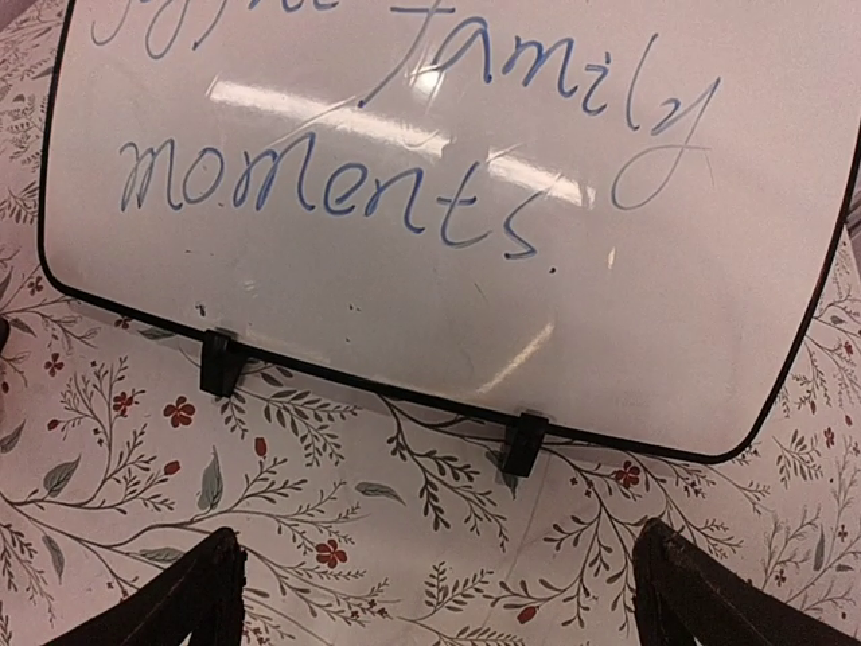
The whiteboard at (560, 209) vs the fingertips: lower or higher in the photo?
In the photo, the whiteboard at (560, 209) appears higher than the fingertips.
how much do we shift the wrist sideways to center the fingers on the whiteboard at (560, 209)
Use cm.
Just about 5.0 cm to the right.
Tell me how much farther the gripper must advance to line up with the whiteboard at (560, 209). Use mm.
About 115 mm.
